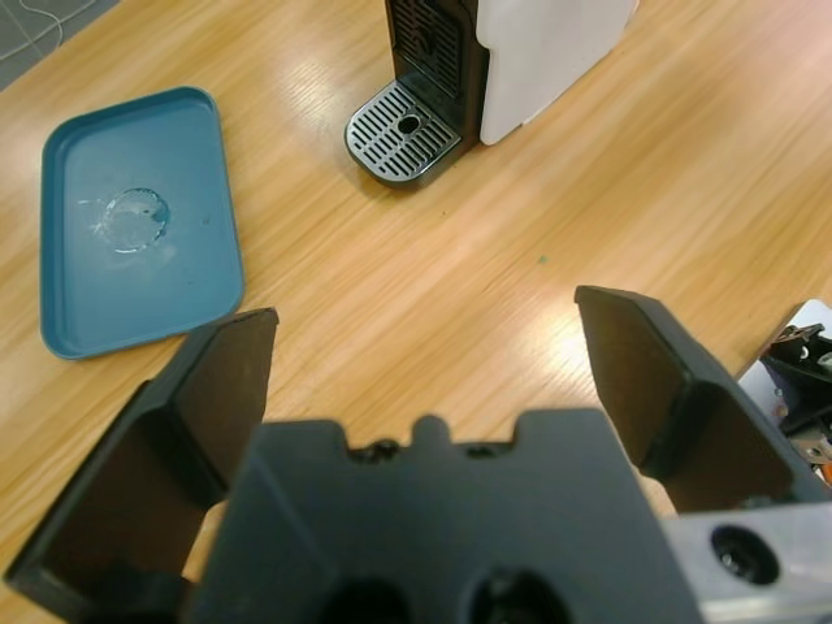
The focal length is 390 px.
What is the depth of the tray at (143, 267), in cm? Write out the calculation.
True size ≈ 17.1 cm
Edge pixels: (41, 236), (231, 207)
Size in the image = √((231 - 41)² + (236 - 207)²) = 192 px
Distance = focal length × true size / size in the image = 390 × 17.1 / 192 = 34.7 cm
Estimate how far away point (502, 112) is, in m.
0.31
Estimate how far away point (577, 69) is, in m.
0.34
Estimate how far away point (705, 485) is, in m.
0.07
